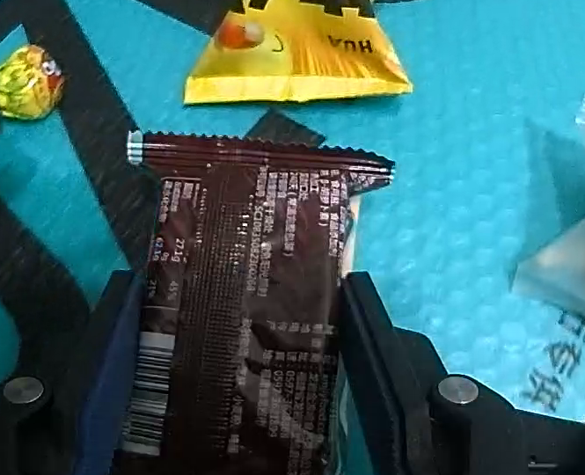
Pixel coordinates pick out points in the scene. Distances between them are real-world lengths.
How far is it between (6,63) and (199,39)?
0.241 ft

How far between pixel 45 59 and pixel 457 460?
17.6 cm

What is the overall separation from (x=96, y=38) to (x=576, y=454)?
21.0 centimetres

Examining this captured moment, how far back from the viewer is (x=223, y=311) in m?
0.113

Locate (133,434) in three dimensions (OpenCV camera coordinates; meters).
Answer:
(-0.031, 0.041, 0.103)

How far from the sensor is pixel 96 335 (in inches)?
3.66

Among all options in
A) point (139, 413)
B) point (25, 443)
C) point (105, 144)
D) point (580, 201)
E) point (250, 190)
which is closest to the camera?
point (25, 443)

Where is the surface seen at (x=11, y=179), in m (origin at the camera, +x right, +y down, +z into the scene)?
(-0.098, -0.018, 0.172)

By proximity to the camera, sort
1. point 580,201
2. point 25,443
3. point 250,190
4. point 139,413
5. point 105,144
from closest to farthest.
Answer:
1. point 25,443
2. point 139,413
3. point 250,190
4. point 580,201
5. point 105,144

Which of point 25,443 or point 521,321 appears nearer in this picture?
point 25,443

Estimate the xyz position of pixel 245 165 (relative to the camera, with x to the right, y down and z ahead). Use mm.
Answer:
(-11, -17, 128)

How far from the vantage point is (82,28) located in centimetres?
20.1

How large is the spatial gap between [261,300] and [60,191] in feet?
0.305

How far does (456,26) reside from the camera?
0.186 metres

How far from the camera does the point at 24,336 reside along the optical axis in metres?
0.148

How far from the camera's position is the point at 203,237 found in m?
0.120

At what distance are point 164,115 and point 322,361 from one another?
4.24 inches

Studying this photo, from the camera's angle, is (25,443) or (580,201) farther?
(580,201)

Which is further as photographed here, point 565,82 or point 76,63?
point 76,63

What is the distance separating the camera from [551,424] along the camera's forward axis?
79mm

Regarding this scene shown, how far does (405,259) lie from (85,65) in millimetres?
139

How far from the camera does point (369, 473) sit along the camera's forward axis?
0.127 m

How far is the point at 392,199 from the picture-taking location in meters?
0.159
